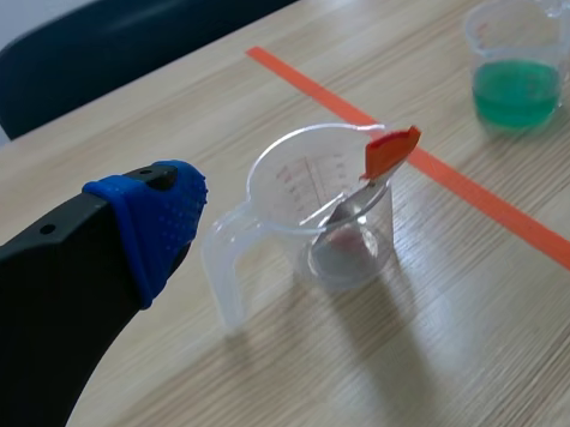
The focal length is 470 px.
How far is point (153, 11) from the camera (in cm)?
63.1
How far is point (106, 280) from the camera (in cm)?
8.3
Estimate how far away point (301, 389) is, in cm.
28.5
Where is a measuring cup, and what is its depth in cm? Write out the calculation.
Pixel: (311, 168)
Endpoints: (274, 142), (325, 288)
Span in pixels = sqrt((325 - 274)^2 + (288 - 142)^2) = 155 px
Real span ≈ 10.7 cm
Distance = focal length * real span / span in pixels = 470 * 10.7 / 155 = 32.4 cm
